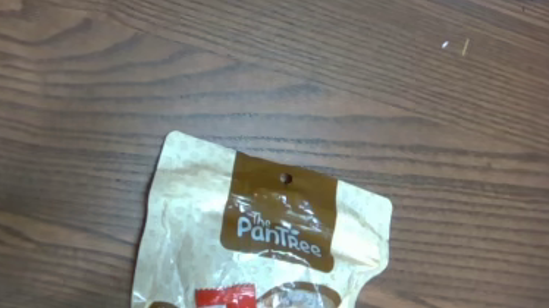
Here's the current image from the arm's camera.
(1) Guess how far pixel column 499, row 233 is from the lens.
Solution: Depth: 35.2 cm.
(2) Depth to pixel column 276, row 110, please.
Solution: I'd estimate 30.9 cm.
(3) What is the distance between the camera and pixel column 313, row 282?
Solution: Pixel column 313, row 282 sits about 27.5 cm away.
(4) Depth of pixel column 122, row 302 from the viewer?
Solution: The camera is 26.7 cm from pixel column 122, row 302.
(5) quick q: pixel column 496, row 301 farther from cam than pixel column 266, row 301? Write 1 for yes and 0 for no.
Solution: 1
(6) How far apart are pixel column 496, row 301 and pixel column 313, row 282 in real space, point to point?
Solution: Best guess: 15.5 cm.
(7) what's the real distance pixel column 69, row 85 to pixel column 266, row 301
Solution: Straight line: 16.9 cm.
